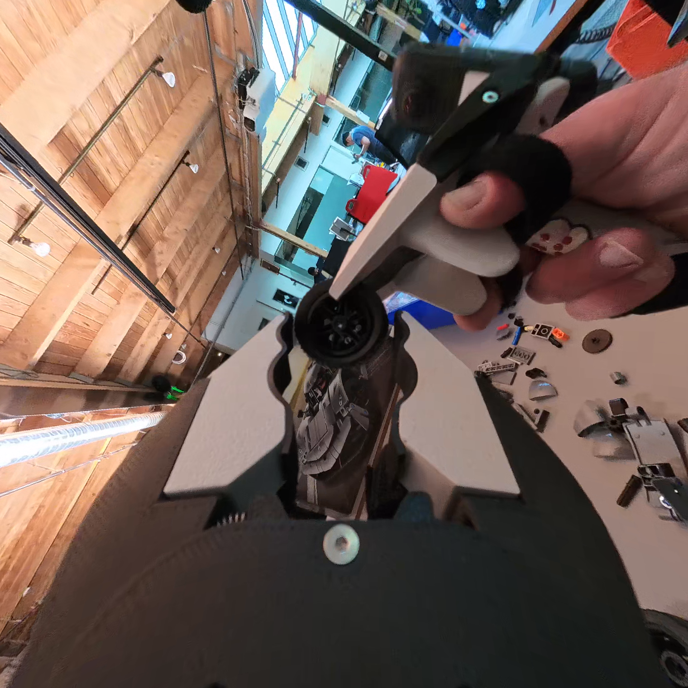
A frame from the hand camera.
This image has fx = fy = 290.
**Question:** Are the camera and the spot at 181,425 less than 2 inches apart? Return a boolean.
**Answer:** False

**Question:** Distance from camera: which is greater, the spot at 615,543 or the spot at 254,478? Use a full sentence.
**Answer:** Of the two, the spot at 615,543 and the spot at 254,478, the farther is the spot at 615,543.

**Question:** Is the spot at 392,273 at less than 9 inches from the camera? Return a boolean.
**Answer:** True

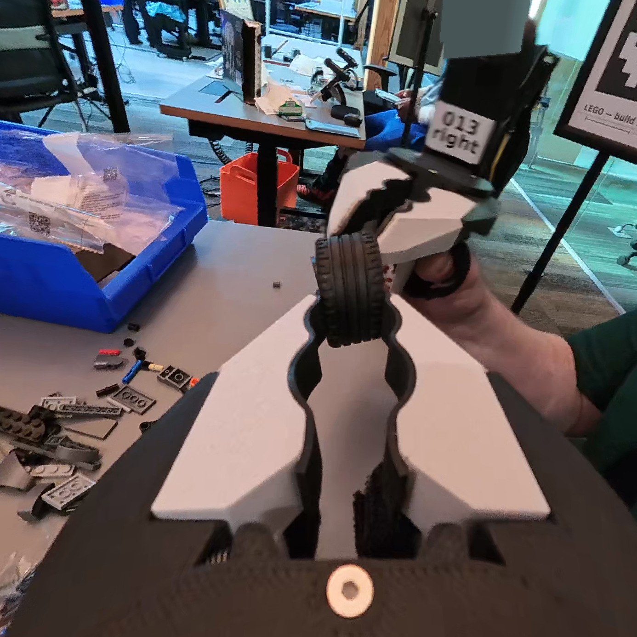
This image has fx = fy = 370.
**Question:** Are the camera and the spot at 605,406 less than 21 inches apart? Return a boolean.
**Answer:** True

**Question:** Distance from camera: which is greater, the spot at 151,70 or the spot at 241,55? Use a full sentence.
**Answer:** Of the two, the spot at 151,70 and the spot at 241,55, the farther is the spot at 151,70.

**Question:** Is the spot at 392,419 at less than 2 inches from the camera? Return a boolean.
**Answer:** False

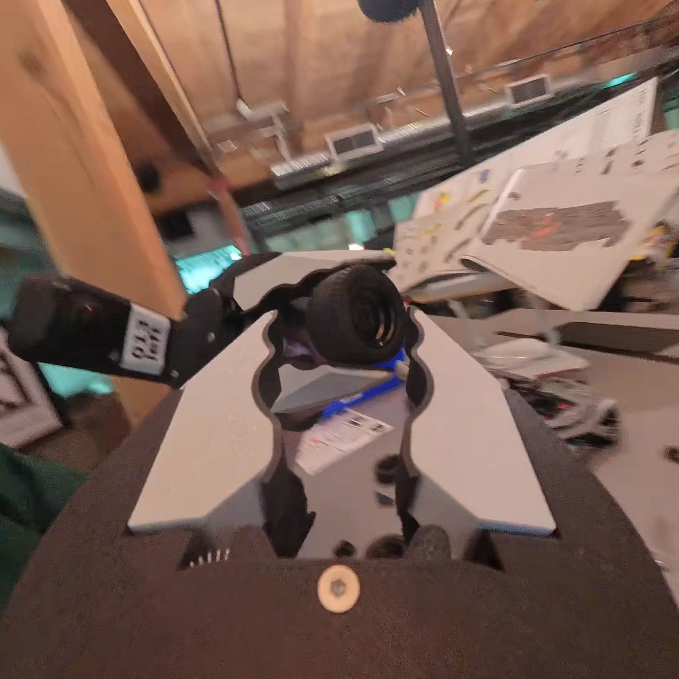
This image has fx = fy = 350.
**Question:** Are the camera and the spot at 558,168 less than 50 inches apart? Return a boolean.
**Answer:** True

**Question:** Distance from camera: which is greater, the spot at 672,186 or the spot at 230,325? Use a full sentence.
**Answer:** Of the two, the spot at 672,186 and the spot at 230,325, the farther is the spot at 672,186.

**Question:** Is the spot at 123,290 at less than 70 inches from the camera? Return a boolean.
**Answer:** True

